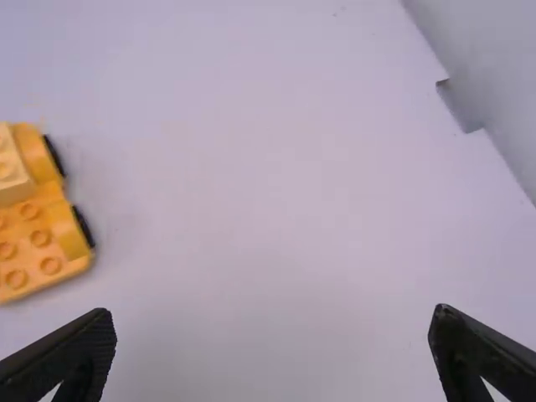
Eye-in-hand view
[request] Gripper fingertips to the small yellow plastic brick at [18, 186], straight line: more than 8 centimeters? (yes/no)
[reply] yes
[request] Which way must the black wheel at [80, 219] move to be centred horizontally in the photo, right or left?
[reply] right
